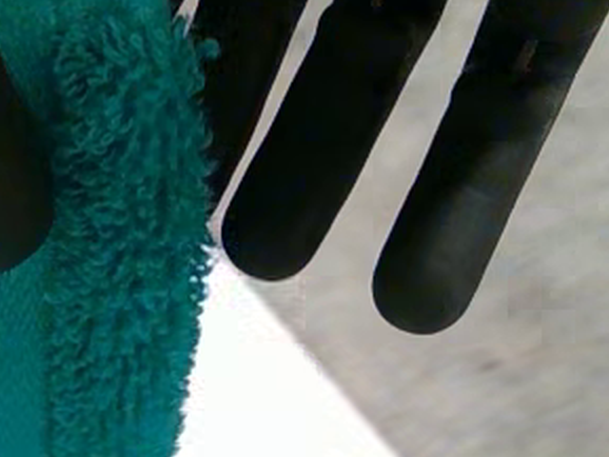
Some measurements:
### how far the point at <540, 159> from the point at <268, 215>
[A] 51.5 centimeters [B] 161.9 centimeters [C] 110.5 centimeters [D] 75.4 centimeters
A

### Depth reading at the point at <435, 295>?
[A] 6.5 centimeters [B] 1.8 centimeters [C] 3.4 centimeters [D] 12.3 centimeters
D

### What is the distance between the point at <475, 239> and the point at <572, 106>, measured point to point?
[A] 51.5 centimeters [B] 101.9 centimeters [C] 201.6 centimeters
A

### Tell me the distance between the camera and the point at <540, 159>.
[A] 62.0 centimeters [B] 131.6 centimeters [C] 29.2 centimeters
A

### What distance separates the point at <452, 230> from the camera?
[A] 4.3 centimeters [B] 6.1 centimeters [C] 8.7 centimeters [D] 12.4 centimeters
D

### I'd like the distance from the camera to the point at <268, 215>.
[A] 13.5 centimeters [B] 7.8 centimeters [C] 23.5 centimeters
A

